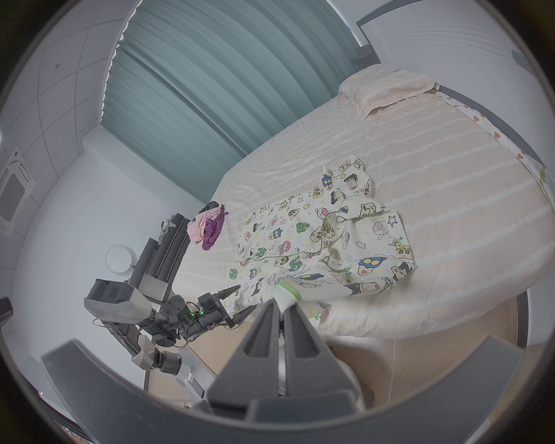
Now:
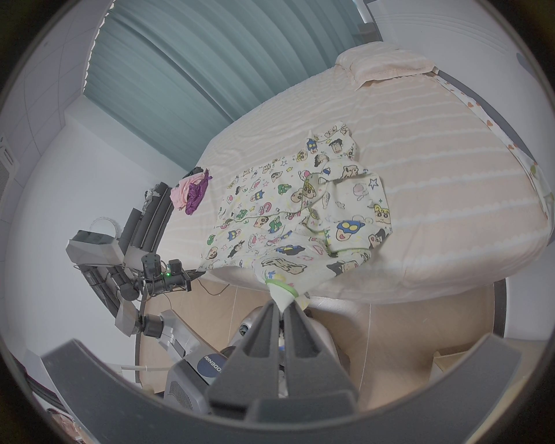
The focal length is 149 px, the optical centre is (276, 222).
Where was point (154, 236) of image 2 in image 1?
[170, 265]
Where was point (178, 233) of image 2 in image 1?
[194, 267]
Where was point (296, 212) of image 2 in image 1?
[316, 252]
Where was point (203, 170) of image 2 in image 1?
[219, 205]
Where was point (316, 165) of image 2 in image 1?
[333, 202]
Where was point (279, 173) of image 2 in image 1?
[297, 210]
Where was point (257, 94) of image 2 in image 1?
[265, 126]
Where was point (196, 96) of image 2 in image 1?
[209, 132]
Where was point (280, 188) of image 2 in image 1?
[298, 227]
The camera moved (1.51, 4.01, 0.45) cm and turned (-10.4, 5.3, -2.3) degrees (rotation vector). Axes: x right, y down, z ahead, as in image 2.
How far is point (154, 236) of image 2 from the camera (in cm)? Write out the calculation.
Match in image 1: (170, 265)
Lens distortion: too large to triangulate
Depth by eye ≈ 200.8 cm
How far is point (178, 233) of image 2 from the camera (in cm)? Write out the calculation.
Match in image 1: (194, 267)
Lens distortion: too large to triangulate
Depth by eye ≈ 84.4 cm
